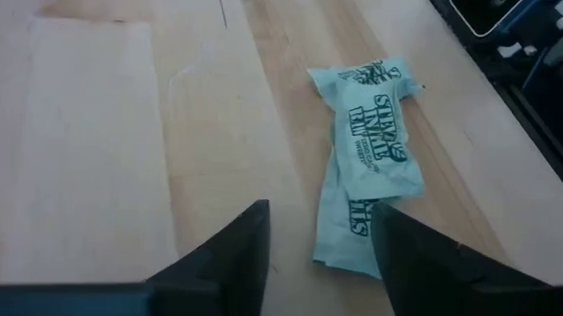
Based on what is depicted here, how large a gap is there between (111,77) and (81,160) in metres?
0.037

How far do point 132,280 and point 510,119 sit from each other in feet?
0.658

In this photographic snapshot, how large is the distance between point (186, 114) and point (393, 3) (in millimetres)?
163

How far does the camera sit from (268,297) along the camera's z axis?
0.099 meters

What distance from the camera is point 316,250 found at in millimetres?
104

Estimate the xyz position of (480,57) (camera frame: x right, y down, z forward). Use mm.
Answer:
(125, -63, 198)

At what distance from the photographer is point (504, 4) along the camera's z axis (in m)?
0.178

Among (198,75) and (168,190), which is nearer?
(168,190)

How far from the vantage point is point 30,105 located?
4.39 inches

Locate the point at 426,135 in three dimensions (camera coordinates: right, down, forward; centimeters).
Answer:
(7.0, -1.1, 15.4)

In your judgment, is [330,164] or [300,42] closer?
[330,164]

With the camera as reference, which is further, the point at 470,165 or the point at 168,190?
the point at 470,165

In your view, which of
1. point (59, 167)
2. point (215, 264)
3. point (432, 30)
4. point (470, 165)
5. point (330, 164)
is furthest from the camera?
point (432, 30)

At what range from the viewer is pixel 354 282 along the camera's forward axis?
10.8cm

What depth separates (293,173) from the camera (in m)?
0.124

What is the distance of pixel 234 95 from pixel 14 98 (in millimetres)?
75

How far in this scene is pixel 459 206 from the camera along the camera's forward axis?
0.447ft

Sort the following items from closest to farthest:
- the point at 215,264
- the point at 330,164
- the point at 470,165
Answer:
the point at 215,264 < the point at 330,164 < the point at 470,165

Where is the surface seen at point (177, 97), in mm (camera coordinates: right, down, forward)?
(-41, -24, 128)

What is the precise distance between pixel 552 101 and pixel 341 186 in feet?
0.555

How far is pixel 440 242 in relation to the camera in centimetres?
7.4

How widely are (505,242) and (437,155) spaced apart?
0.046 m

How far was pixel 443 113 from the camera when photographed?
166mm
